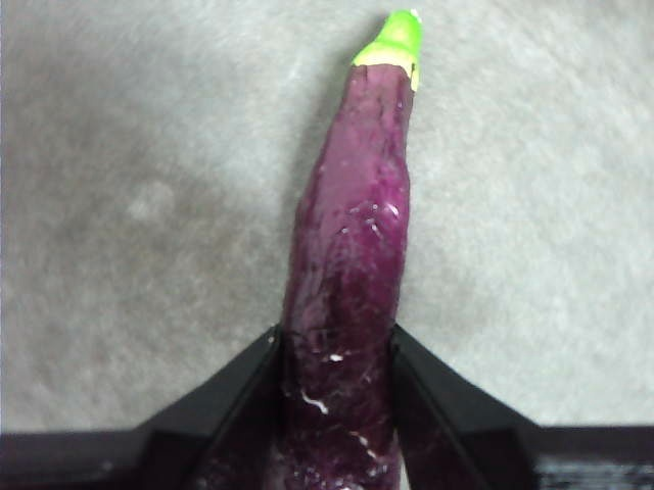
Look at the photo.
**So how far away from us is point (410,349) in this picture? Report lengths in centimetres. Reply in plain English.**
Looking through the camera, point (410,349) is about 11.2 cm away.

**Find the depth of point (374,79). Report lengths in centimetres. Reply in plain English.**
The camera is separated from point (374,79) by 13.3 cm.

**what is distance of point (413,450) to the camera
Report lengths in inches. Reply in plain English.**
Looking through the camera, point (413,450) is about 4.0 in away.

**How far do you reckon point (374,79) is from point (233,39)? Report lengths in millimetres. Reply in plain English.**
The estimated distance from point (233,39) to point (374,79) is 62 mm.

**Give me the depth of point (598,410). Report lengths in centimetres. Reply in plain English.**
In this image, the depth of point (598,410) is roughly 15.9 cm.

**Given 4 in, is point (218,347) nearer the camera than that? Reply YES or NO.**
NO

